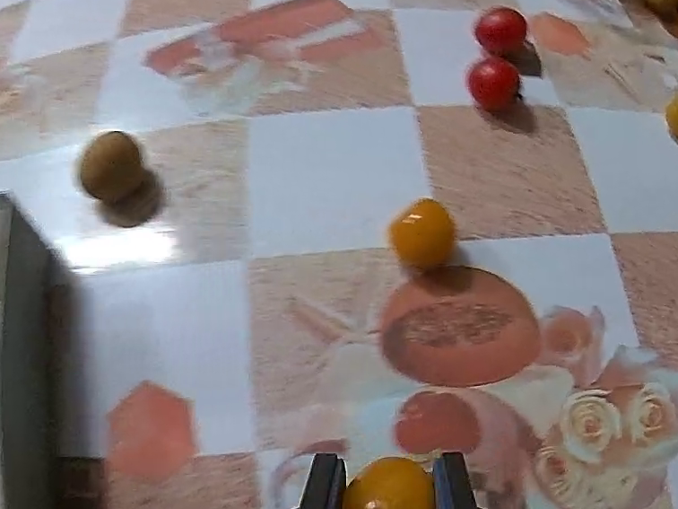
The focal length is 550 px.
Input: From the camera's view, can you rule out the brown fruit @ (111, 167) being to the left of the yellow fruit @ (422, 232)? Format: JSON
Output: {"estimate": "no"}
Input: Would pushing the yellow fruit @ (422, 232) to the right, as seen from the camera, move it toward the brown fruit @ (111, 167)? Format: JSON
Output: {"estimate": "no"}
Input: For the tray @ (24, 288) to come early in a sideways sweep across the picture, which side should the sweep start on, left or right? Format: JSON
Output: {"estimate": "left"}
